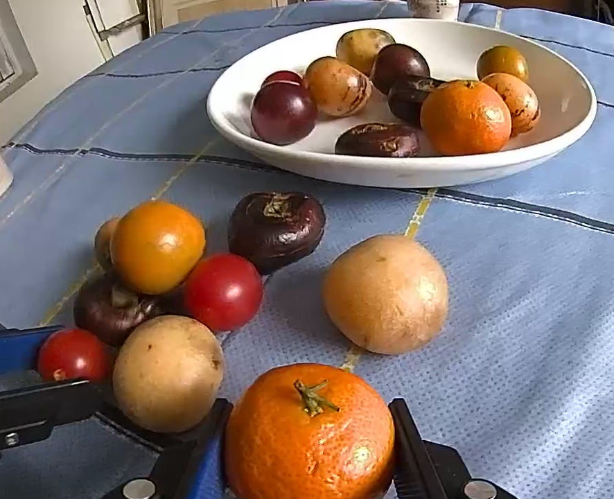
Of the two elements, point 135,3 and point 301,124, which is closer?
point 301,124

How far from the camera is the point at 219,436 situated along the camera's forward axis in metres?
0.097

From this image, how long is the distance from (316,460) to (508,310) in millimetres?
110

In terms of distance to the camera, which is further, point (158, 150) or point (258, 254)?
point (158, 150)

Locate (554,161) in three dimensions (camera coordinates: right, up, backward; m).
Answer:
(0.148, 0.057, -0.223)

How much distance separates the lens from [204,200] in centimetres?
24.6

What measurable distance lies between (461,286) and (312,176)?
0.296 ft

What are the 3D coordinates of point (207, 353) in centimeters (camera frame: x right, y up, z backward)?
(-3.5, -3.6, -14.3)

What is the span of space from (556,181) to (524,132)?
3.6 cm

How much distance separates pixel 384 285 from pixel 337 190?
3.88 inches

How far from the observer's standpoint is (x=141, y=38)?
4.875 feet

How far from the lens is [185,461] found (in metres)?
0.084

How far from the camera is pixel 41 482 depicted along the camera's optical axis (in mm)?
131

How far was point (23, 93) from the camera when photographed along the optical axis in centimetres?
112.8

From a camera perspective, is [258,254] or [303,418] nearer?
[303,418]

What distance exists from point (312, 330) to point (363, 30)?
237mm

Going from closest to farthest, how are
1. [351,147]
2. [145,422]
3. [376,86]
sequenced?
[145,422] < [351,147] < [376,86]

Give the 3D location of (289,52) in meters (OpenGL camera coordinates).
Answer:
(-0.015, 0.171, -0.341)

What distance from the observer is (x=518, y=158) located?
172 mm

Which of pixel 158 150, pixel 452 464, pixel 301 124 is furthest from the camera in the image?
pixel 158 150

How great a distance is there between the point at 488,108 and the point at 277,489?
0.192m

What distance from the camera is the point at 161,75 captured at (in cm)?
46.4

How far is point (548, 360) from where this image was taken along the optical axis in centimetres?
13.8
